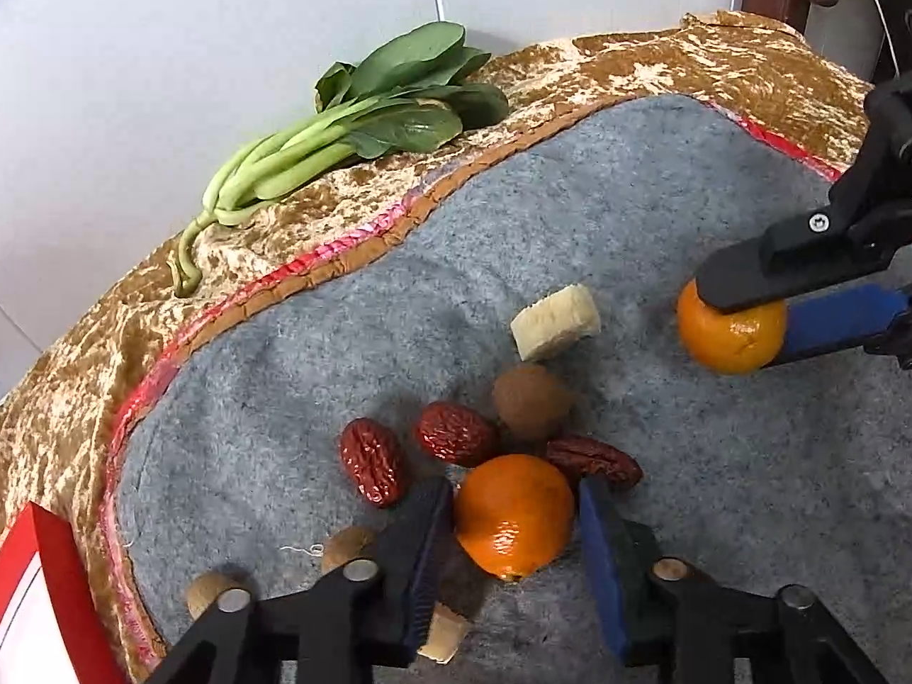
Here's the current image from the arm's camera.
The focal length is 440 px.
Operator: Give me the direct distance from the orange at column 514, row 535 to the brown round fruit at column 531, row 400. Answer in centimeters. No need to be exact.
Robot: Approximately 4 cm
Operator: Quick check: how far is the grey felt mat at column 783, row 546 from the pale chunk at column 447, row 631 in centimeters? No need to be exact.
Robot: Approximately 10 cm
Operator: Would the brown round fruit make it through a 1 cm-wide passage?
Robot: No
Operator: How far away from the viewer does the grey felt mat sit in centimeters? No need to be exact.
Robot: Approximately 11 cm
